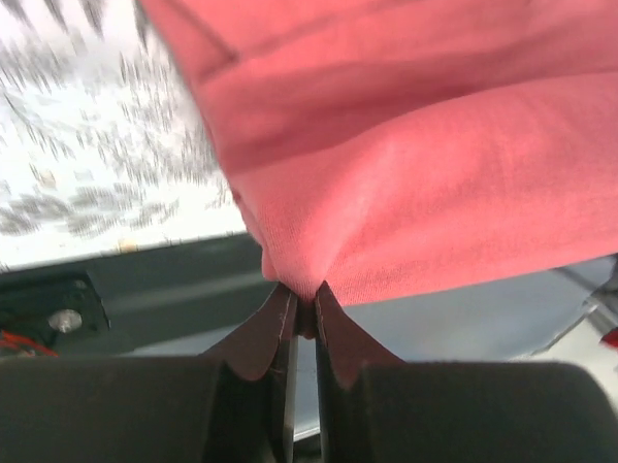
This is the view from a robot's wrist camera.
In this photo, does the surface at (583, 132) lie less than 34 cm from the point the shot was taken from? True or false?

true

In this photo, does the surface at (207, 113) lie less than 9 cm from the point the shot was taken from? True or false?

false

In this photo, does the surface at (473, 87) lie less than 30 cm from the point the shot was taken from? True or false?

true

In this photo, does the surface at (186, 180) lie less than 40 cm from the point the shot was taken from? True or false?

true

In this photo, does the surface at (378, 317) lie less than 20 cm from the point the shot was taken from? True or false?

false

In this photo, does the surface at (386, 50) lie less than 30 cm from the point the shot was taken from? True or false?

true

